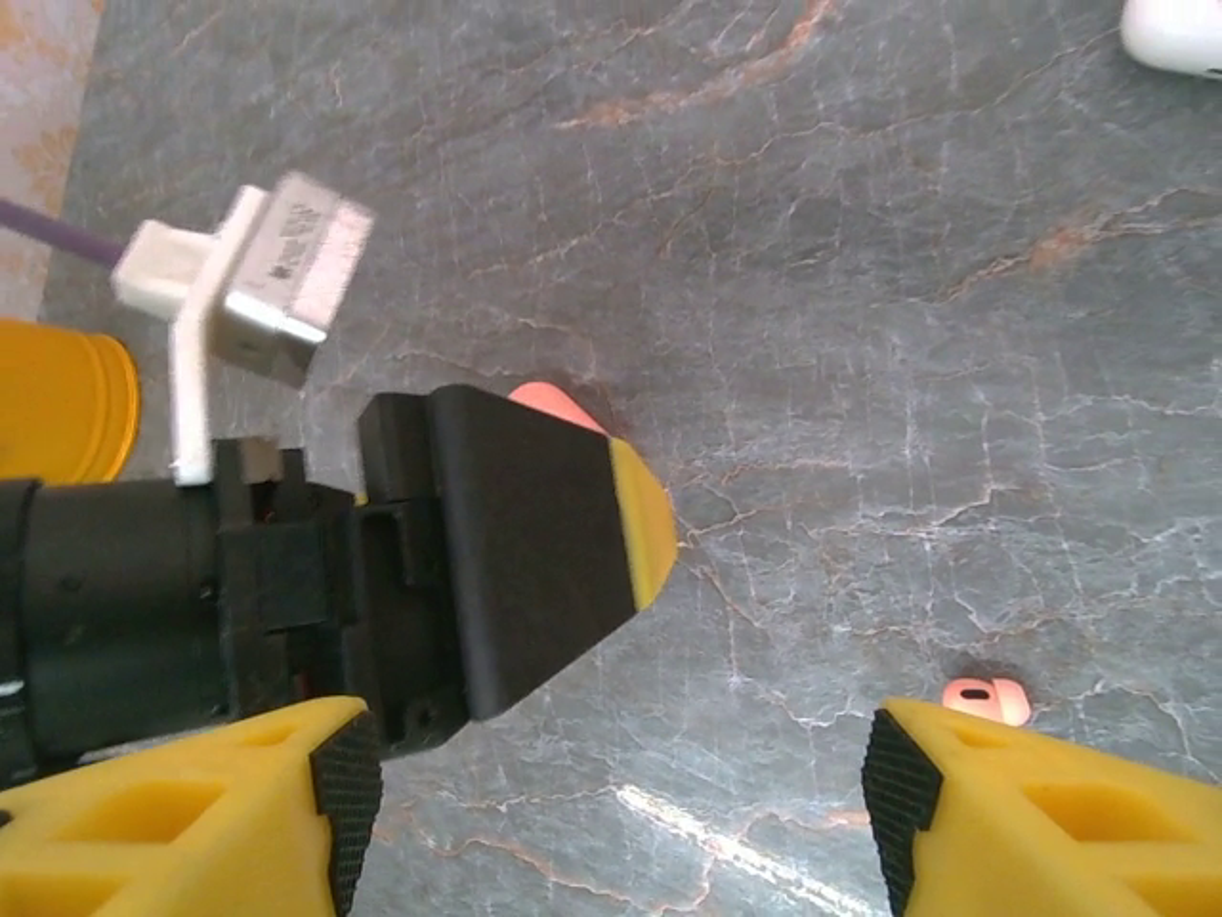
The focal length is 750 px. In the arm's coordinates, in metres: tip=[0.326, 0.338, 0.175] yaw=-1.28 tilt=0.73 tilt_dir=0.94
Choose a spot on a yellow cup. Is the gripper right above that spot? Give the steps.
Yellow cup: pixel (69, 390)
Spot straight below the gripper: (860, 613)
Error right in the picture: about -0.380 m
Error up in the picture: about 0.096 m
Picture right, in the arm's axes = (cos(yaw), sin(yaw)) = (cos(-1.28), sin(-1.28)) = (0.287, -0.958)
Picture up, in the arm's axes = (-sin(yaw), cos(yaw)) = (0.958, 0.287)
Move = error right * picture right + error up * picture up = -0.380 * (0.287, -0.958) + 0.096 * (0.958, 0.287) = (-0.017, 0.392) m
New position = tip + move = (0.326, 0.338) + (-0.017, 0.392) = (0.309, 0.730) m
Distance to move = sqrt((-0.017)^2 + 0.392^2) = 0.392 m
Lined up (within 0.02 m)? 0.392 >= 0.02, so no
